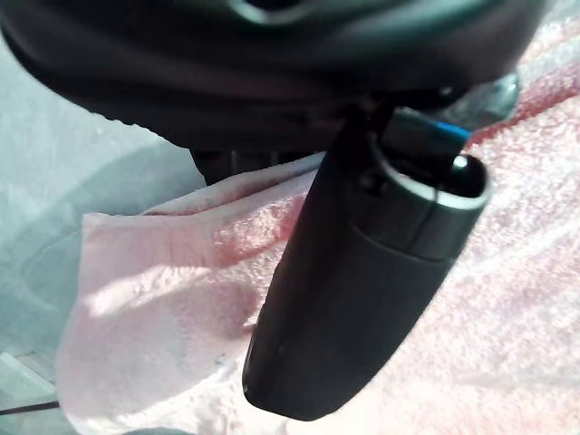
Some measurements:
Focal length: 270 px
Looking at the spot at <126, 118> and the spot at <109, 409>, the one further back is the spot at <109, 409>.
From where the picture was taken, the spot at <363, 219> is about 0.060 m away.
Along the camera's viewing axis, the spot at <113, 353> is 0.153 m out.
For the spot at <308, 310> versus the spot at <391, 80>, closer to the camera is the spot at <391, 80>.
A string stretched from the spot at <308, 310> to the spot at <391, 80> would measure 0.055 m.
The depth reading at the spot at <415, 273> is 0.063 m.
